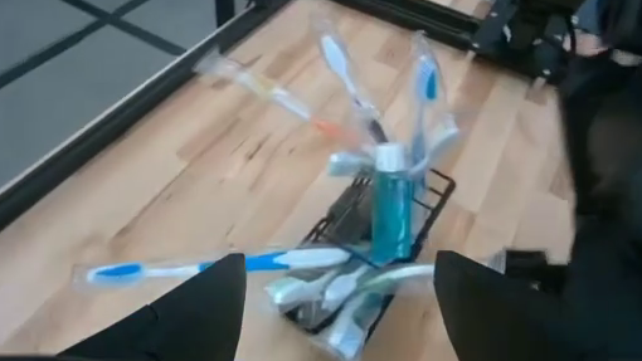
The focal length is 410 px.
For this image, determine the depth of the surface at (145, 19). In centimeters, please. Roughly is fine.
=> Estimated at 211 cm.
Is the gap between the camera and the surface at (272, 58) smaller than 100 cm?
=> Yes
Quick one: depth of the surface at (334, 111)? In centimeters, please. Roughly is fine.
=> It's about 54 cm away.
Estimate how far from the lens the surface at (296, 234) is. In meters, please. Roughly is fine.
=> 0.42 m or so.
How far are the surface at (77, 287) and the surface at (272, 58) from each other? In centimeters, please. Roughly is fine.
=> It comes to 39 cm.
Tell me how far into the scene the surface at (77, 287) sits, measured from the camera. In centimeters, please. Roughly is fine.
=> The surface at (77, 287) sits about 36 cm away.
